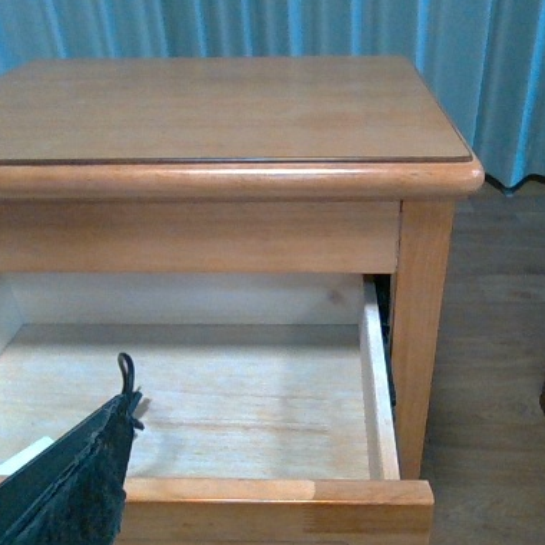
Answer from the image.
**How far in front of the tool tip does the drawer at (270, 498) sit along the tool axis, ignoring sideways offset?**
9.7 centimetres.

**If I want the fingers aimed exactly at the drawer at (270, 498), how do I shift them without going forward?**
Left 2.6 centimetres, then down 14.3 centimetres.

